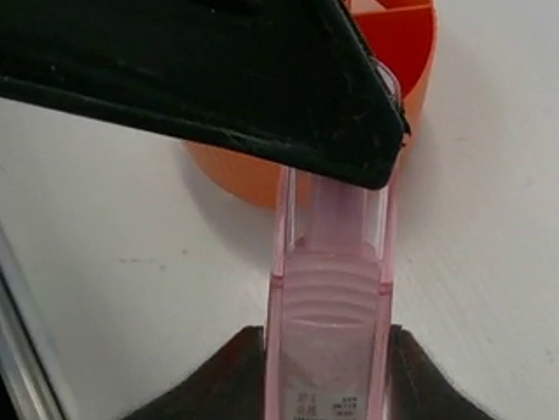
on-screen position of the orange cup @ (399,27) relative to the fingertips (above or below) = above
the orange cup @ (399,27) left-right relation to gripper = right
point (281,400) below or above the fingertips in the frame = below
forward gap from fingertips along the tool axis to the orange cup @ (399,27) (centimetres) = 23.7
